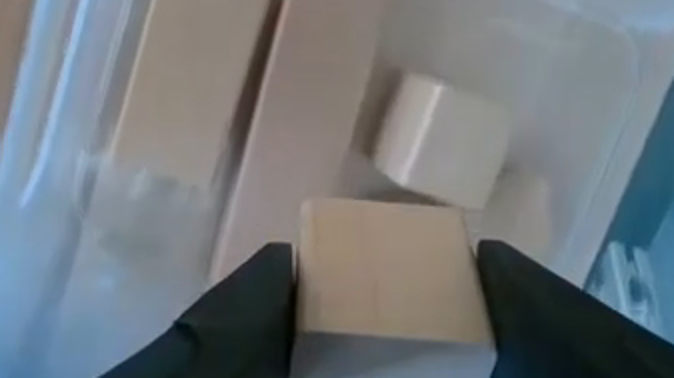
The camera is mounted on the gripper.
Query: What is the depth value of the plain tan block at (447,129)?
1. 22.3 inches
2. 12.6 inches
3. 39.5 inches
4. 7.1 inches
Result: 4. 7.1 inches
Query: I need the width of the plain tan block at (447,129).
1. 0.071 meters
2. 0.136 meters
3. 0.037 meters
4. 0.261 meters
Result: 3. 0.037 meters
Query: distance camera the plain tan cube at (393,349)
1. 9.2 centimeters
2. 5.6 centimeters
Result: 1. 9.2 centimeters
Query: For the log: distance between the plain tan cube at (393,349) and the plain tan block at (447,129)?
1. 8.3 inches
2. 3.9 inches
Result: 2. 3.9 inches
